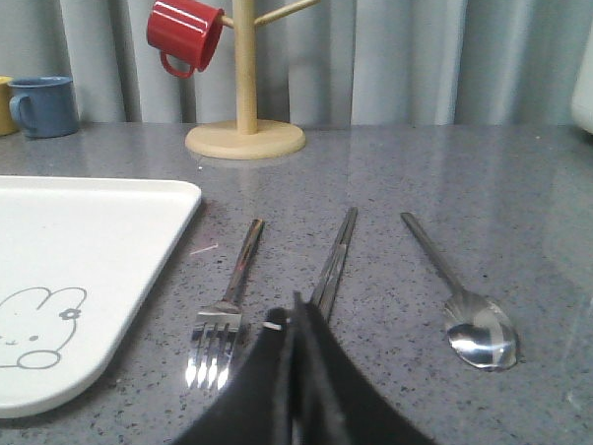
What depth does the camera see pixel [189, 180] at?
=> roughly 48.4 centimetres
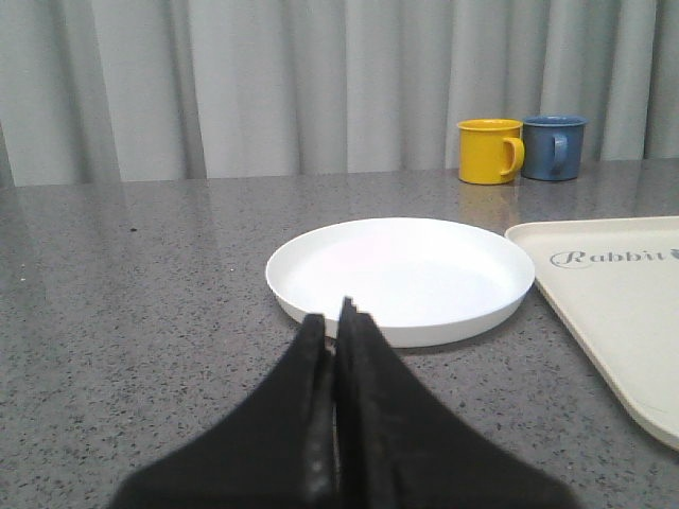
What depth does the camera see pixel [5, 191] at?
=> roughly 73.1 centimetres
